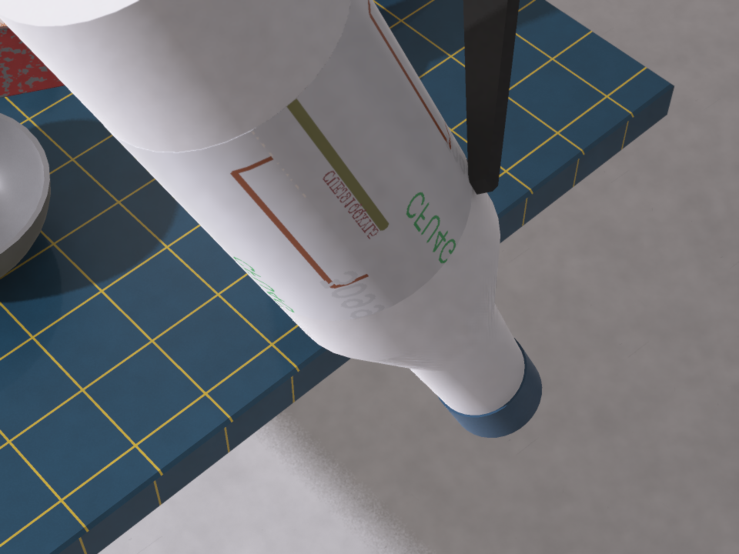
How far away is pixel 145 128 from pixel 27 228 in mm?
466

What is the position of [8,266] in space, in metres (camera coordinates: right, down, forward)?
(-0.190, -0.005, 0.706)

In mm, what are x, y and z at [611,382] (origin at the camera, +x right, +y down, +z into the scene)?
(282, 122, 1560)

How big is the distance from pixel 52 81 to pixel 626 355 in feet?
3.039

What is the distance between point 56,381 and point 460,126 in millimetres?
285

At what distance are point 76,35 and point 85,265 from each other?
530 millimetres

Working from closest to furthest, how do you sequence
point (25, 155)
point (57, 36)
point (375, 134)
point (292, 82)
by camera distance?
point (57, 36)
point (292, 82)
point (375, 134)
point (25, 155)

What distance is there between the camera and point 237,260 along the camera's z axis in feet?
1.009

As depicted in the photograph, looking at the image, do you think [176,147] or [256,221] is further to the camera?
[256,221]

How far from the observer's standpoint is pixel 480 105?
1.076 feet

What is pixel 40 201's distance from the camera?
2.329ft

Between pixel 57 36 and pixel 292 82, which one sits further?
pixel 292 82

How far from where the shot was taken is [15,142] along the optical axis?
753mm

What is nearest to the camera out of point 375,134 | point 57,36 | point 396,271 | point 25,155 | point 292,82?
point 57,36

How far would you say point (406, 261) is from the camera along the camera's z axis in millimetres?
305

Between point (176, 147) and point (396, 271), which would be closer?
point (176, 147)

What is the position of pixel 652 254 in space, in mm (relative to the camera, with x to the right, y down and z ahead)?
(353, -28, 1675)

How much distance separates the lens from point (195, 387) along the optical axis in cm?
69.8

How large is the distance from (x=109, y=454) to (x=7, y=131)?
201 millimetres

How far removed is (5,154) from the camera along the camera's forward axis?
2.497 feet

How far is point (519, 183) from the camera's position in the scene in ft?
2.572

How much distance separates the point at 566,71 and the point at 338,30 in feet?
1.982

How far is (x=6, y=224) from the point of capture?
2.485 feet
